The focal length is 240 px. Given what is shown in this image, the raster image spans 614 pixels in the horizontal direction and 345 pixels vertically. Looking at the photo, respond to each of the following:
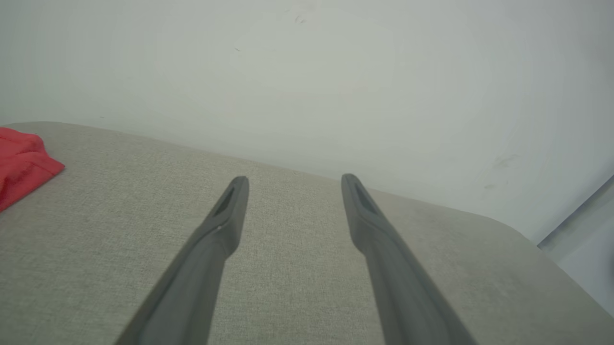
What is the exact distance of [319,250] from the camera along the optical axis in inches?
11.21

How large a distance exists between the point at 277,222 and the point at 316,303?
0.110 m

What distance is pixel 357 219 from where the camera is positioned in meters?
0.081

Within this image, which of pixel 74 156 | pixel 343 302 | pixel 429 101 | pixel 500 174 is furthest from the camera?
pixel 500 174

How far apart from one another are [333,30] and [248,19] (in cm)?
17.4

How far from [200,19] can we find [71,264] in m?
0.455

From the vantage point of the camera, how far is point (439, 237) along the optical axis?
0.401 metres

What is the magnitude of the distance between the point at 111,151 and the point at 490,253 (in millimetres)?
650

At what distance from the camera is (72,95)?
494mm

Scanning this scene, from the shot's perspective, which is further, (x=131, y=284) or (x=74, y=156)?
(x=74, y=156)

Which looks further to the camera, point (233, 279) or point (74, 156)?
point (74, 156)

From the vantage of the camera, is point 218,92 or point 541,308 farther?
point 218,92

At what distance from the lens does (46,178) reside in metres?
0.246

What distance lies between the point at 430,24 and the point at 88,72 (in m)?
0.738

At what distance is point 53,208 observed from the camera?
0.735 ft

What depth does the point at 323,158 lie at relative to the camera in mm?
638

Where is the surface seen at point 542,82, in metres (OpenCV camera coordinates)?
(0.639, -0.221, 0.599)

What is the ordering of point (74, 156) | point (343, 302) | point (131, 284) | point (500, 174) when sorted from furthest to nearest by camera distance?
point (500, 174)
point (74, 156)
point (343, 302)
point (131, 284)

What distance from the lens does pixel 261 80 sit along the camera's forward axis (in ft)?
1.711

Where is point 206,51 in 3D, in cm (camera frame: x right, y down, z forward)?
(-20.5, -23.4, 48.3)

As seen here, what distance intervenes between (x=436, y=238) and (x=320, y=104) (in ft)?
1.212

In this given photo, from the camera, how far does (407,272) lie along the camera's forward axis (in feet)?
0.200

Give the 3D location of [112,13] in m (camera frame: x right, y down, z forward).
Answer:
(-0.369, -0.291, 0.430)
